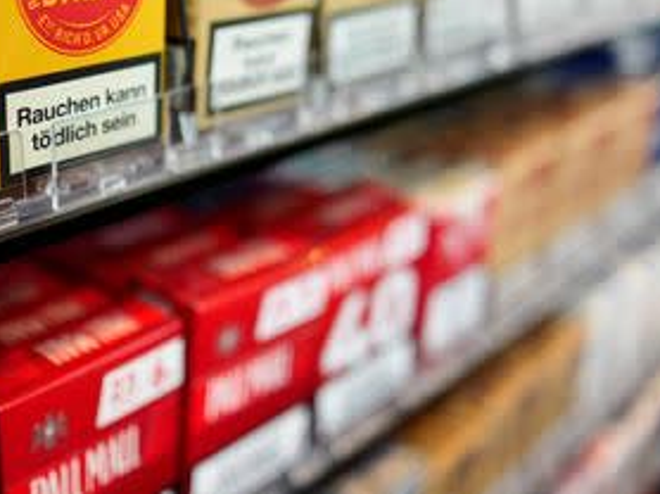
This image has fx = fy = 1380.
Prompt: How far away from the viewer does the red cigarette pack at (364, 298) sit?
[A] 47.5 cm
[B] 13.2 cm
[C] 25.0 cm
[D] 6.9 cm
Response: [A] 47.5 cm

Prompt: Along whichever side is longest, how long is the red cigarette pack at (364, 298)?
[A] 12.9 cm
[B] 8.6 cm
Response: [B] 8.6 cm

